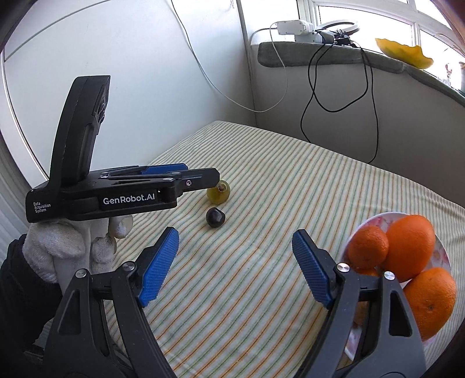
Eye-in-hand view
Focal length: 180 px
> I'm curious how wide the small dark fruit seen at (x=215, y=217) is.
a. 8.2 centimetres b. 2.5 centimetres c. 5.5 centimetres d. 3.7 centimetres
b
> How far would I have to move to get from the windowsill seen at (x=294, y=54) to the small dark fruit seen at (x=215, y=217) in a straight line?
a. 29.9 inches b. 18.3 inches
b
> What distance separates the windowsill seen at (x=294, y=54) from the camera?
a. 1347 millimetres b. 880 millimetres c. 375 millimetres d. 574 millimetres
c
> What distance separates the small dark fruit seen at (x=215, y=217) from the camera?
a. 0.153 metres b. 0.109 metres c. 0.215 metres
c
